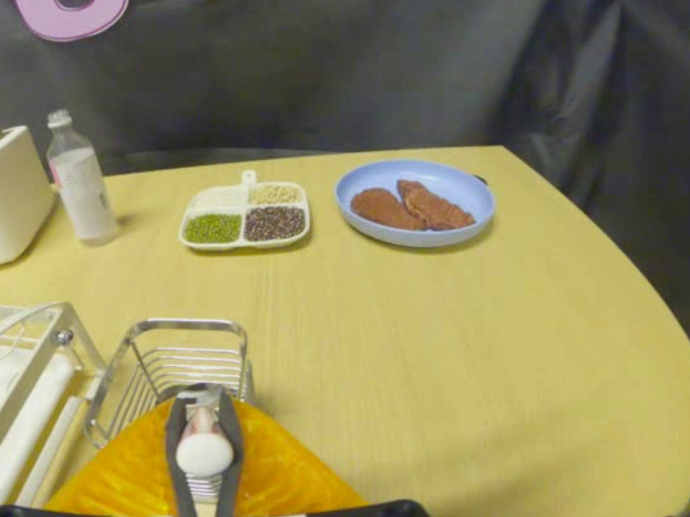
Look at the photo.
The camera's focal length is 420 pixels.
<question>Distance of pixel [123, 94] from the lens? Use metres.</question>
<answer>0.636 m</answer>
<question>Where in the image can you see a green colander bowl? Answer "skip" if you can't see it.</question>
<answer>skip</answer>
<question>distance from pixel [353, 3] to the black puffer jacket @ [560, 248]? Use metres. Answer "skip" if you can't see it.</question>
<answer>skip</answer>
